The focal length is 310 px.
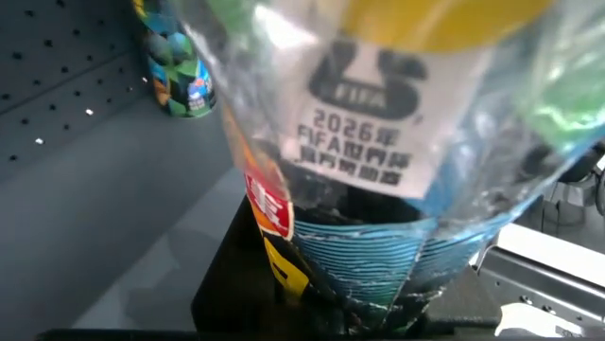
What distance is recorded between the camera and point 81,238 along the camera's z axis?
0.246 m

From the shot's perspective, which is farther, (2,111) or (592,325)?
(592,325)

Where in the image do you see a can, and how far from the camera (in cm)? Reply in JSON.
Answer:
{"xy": [180, 65], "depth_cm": 29.7}

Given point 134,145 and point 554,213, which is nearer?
point 134,145

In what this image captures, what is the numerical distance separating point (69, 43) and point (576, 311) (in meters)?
0.632

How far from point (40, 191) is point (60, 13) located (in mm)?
152

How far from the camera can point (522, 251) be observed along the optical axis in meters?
0.422

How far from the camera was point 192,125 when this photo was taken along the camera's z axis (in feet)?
1.140

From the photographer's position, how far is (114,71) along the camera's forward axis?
1.041 ft

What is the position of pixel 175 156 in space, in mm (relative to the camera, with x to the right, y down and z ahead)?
(-129, -17, 315)

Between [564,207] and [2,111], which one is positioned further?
[564,207]

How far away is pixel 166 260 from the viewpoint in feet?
0.791

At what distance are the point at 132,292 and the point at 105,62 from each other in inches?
8.91

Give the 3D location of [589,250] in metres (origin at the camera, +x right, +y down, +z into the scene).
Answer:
(0.400, 0.107, 0.421)

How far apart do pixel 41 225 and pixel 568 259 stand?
0.604m

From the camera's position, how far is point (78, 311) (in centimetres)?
21.0

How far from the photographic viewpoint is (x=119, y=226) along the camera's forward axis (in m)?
0.256

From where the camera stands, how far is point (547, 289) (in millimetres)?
400
